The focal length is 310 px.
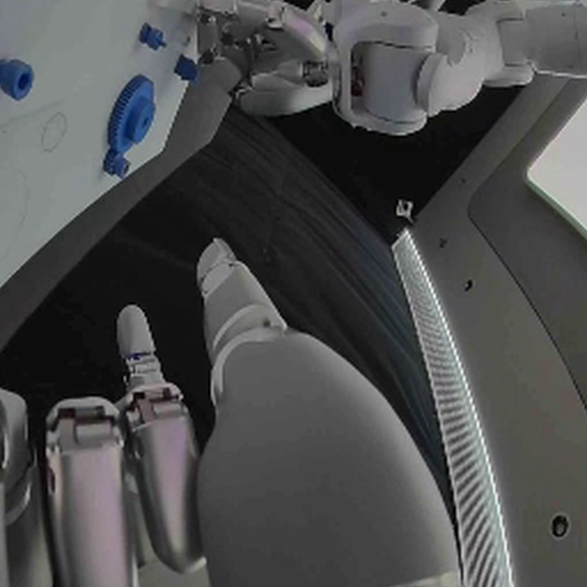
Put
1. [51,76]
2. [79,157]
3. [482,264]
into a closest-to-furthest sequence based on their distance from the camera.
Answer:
[51,76] < [79,157] < [482,264]

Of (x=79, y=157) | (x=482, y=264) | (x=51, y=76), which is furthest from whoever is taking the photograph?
(x=482, y=264)

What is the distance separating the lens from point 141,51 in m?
0.212

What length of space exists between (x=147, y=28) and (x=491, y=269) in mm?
2398

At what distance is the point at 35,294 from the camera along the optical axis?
0.771 ft

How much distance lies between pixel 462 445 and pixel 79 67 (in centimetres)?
179.0

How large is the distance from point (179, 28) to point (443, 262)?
2575 millimetres

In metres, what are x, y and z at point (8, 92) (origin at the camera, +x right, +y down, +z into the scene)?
(-0.107, -0.074, 0.082)

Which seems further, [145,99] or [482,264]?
[482,264]

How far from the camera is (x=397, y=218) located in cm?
311.7

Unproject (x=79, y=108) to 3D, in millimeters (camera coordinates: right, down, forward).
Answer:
(-139, -112, 170)

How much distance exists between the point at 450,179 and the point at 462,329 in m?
1.585

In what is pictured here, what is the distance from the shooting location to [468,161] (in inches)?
115.72

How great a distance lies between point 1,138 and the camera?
0.108 m

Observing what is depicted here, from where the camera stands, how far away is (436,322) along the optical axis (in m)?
2.086

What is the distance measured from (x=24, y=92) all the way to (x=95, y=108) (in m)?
0.118

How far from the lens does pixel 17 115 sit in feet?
0.362

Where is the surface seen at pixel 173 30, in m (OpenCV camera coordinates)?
(-0.098, -0.204, 0.245)

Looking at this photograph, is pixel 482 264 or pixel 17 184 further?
pixel 482 264

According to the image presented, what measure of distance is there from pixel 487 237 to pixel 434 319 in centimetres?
74.6

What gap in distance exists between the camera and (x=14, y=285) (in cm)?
19.2

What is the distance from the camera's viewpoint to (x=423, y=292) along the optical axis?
237.4 cm
